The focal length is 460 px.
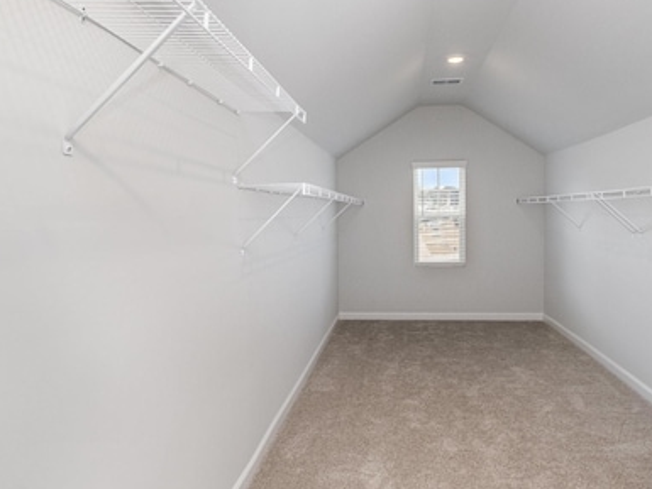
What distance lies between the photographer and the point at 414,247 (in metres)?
5.43

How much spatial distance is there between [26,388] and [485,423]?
2516 mm

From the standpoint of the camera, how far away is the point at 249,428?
2307 millimetres

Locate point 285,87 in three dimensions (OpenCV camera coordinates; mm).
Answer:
(-202, -846, 2470)

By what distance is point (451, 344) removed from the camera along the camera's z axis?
14.6ft

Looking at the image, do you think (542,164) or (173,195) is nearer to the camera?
(173,195)

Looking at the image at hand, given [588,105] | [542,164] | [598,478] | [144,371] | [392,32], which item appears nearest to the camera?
[144,371]

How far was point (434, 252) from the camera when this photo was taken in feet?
17.8

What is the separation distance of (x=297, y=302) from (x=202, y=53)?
220 cm

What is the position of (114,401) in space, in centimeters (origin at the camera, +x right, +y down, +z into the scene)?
(-52, 39, 124)

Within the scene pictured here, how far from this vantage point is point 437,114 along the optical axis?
17.3ft

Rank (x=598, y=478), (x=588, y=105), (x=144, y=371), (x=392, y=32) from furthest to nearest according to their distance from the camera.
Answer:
(x=588, y=105) → (x=392, y=32) → (x=598, y=478) → (x=144, y=371)

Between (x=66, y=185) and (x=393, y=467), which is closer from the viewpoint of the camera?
(x=66, y=185)

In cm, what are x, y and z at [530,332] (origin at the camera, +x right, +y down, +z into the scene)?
(221, 93, 475)

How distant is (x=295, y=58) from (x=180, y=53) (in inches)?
35.4

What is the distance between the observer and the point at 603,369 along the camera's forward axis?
140 inches

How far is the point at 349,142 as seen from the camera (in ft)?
15.9

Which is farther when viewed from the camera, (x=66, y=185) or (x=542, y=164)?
(x=542, y=164)

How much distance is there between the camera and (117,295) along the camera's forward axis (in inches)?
49.1

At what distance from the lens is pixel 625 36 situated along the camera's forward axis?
2.18 metres

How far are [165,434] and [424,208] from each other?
14.4 feet

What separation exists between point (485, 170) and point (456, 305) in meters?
1.65

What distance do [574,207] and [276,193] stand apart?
3.17 m
